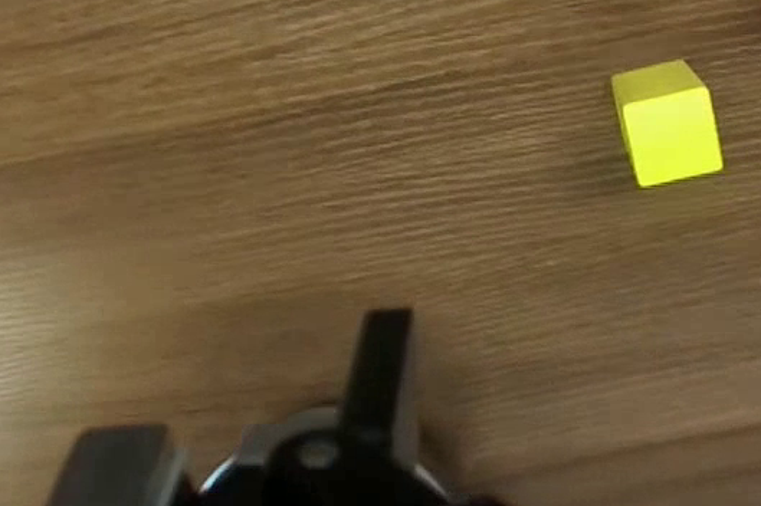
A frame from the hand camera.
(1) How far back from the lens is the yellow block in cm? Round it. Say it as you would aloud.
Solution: thirty-nine centimetres
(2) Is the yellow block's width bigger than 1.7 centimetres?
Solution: yes
